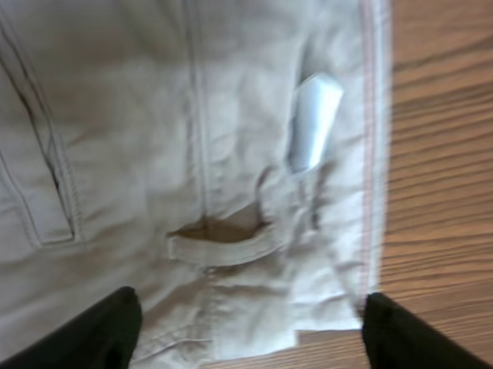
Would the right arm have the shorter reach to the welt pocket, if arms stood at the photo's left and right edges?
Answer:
No
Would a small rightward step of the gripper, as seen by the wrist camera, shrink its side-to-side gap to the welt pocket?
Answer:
No
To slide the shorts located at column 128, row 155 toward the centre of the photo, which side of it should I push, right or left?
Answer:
Left
